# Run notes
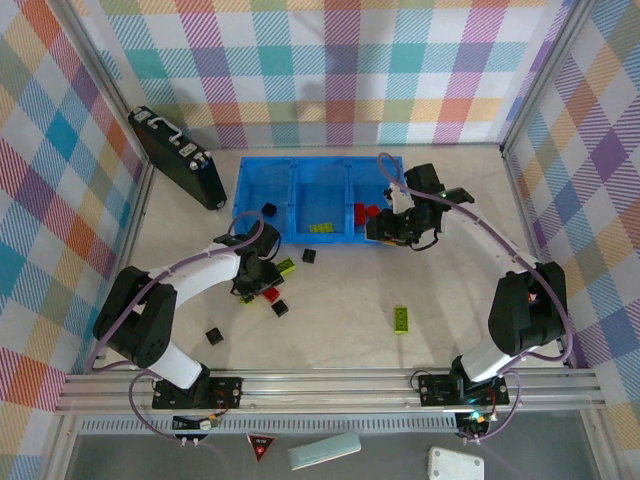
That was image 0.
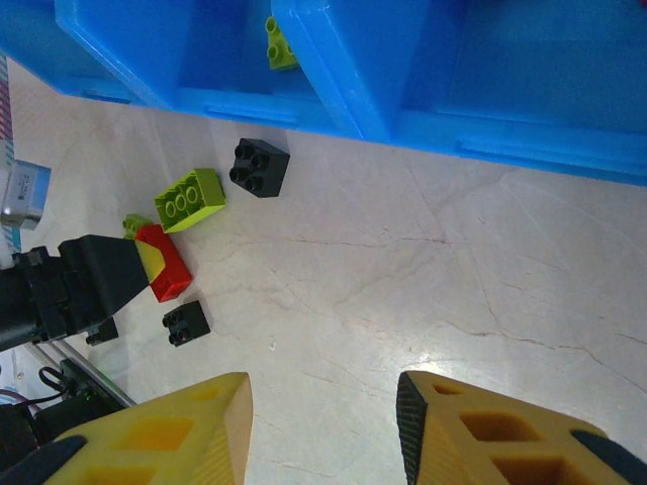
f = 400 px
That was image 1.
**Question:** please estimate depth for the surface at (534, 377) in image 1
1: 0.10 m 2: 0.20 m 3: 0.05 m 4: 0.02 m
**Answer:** 2: 0.20 m

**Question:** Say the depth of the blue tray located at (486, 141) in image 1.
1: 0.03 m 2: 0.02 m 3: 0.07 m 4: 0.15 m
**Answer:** 4: 0.15 m

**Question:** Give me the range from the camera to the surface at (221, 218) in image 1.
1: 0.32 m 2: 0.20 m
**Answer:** 1: 0.32 m

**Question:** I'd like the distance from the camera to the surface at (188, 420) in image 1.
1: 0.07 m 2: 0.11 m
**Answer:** 1: 0.07 m

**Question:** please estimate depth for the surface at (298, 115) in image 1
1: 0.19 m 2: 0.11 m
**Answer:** 1: 0.19 m

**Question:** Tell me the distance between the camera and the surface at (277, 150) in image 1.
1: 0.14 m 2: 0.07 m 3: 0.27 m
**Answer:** 3: 0.27 m

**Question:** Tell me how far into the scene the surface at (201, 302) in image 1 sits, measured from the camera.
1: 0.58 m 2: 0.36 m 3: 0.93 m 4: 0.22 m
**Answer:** 2: 0.36 m

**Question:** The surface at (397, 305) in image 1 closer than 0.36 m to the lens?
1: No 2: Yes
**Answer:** 2: Yes

